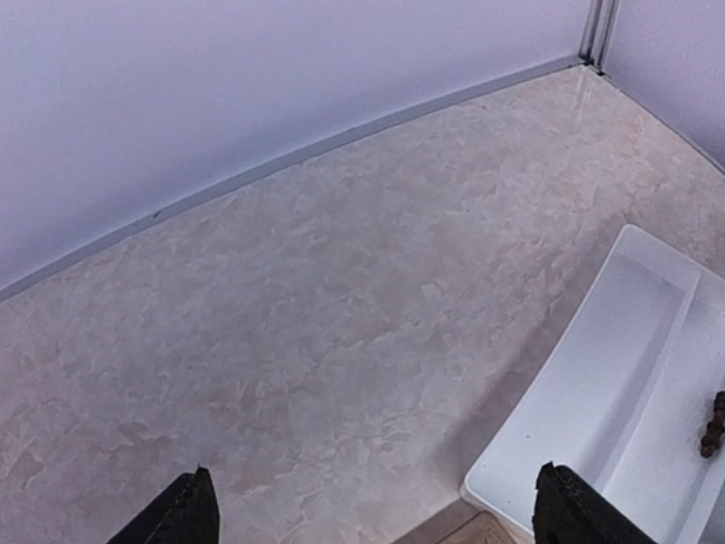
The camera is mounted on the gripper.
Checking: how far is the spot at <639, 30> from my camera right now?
From the lens, the spot at <639, 30> is about 21.6 inches away.
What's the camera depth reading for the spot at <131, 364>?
From the viewpoint of this photo, the spot at <131, 364> is 14.4 inches away.
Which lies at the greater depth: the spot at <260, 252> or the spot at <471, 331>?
Between the spot at <260, 252> and the spot at <471, 331>, the one lying at greater depth is the spot at <260, 252>.
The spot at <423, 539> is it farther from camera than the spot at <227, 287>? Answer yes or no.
no
